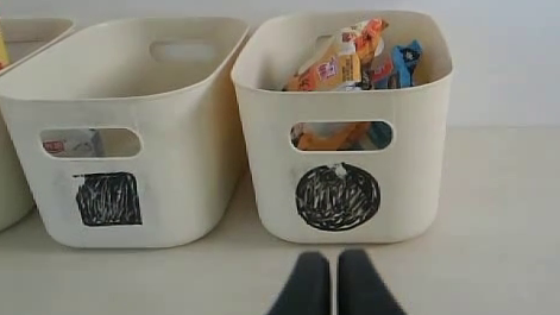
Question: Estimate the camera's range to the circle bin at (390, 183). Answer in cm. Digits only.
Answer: 45.9

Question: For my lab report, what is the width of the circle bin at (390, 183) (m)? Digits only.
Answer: 0.157

